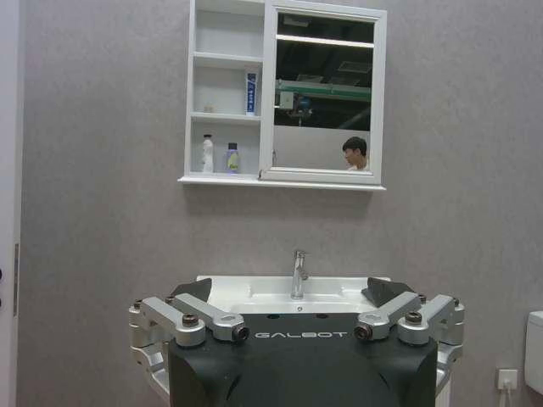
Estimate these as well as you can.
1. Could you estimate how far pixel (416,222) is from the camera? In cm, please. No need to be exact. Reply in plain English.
Relative to the camera, pixel (416,222) sits at a depth of 143 centimetres.
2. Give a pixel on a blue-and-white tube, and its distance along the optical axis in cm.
(251,92), 128 centimetres
